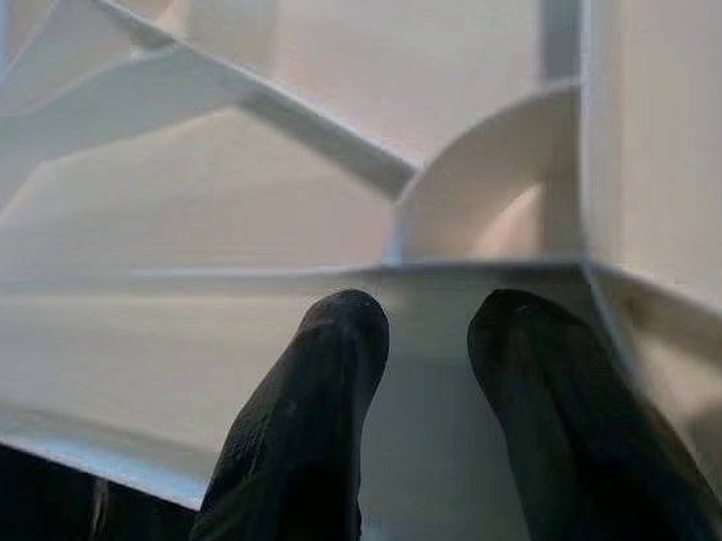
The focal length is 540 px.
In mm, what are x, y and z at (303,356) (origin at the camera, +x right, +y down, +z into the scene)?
(-8, 12, 73)

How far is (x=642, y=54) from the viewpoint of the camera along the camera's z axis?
0.10 m

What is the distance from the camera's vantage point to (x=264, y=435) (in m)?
0.06

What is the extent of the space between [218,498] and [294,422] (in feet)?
0.04

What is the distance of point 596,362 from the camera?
6.9cm

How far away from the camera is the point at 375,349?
8.6 cm

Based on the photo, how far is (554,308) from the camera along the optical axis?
8.5 centimetres

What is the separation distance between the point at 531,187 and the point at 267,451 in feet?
0.26

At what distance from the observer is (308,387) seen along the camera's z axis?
6.8cm

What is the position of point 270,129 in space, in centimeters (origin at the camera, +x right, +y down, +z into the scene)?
(-2.9, -4.5, 17.0)

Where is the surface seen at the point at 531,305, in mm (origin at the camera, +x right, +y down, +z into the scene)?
(27, 5, 81)

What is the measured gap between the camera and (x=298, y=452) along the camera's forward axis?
63mm

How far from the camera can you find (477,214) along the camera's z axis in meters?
0.12

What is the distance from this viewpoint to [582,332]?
7.3 centimetres
